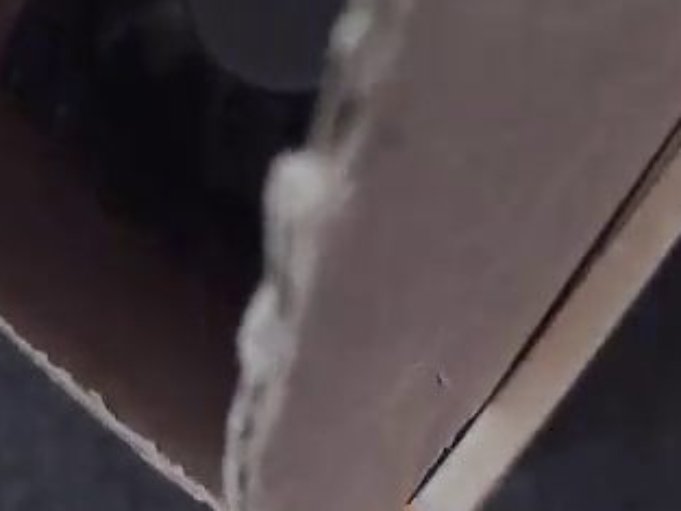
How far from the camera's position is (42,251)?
6.89 inches

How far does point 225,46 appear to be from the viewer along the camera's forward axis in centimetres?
20.0

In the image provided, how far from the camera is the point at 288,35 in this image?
19.7cm

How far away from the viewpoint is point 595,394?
8.65 inches

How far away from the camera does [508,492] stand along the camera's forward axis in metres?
0.226

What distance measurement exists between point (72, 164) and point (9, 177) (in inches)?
1.15

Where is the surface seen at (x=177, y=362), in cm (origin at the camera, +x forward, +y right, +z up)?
(17.0, -2.3, -1.5)

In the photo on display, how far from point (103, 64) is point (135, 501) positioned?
93 millimetres

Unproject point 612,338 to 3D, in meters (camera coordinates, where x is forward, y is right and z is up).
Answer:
(0.220, 0.051, -0.015)

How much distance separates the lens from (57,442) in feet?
0.844

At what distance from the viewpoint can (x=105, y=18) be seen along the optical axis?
23.2cm

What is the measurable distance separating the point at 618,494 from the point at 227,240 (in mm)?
89

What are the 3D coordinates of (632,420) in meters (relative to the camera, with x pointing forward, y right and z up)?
(0.218, 0.055, -0.031)

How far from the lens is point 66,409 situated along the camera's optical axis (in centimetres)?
25.6

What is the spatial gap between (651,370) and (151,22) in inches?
4.59

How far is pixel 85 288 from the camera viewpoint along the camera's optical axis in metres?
0.173
